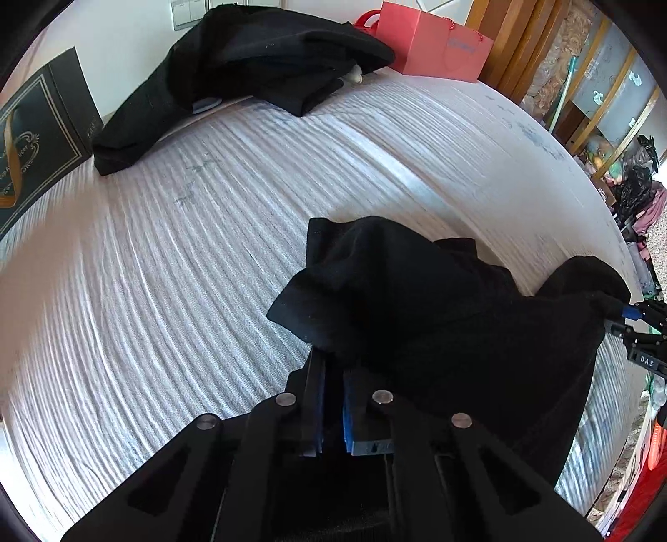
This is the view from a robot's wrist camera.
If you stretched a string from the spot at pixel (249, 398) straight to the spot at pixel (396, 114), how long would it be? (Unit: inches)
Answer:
The estimated distance from the spot at pixel (396, 114) to the spot at pixel (249, 398) is 13.4 inches.
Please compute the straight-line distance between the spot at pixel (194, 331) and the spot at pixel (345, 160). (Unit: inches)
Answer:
The distance of the spot at pixel (194, 331) from the spot at pixel (345, 160) is about 7.5 inches.
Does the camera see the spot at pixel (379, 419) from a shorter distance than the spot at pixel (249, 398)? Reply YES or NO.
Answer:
YES
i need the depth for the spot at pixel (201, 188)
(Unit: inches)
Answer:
Along the camera's viewing axis, the spot at pixel (201, 188) is 7.4 inches out.
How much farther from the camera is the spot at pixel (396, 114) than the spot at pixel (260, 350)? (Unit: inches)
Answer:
From the camera, the spot at pixel (396, 114) is more distant than the spot at pixel (260, 350) by 5.0 inches.
